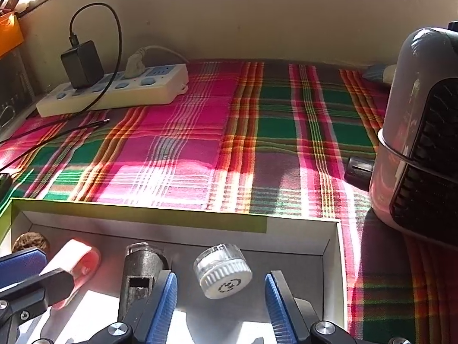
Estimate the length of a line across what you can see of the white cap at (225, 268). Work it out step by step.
Actual size ~ 2.6 cm
Opposite edges: (198, 283), (245, 259)
Size in pixels = sqrt((245 - 198)**2 + (283 - 259)**2) = 53 px
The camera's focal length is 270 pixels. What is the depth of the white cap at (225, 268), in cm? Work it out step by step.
Distance from the camera = focal length * actual size / size in pixels = 270 * 2.6 / 53 = 13.2 cm
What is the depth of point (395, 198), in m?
0.131
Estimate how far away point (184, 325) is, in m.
0.136
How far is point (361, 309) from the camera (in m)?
0.129
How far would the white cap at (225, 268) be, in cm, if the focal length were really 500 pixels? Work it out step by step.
Distance from the camera = focal length * actual size / size in pixels = 500 * 2.6 / 53 = 24.5 cm
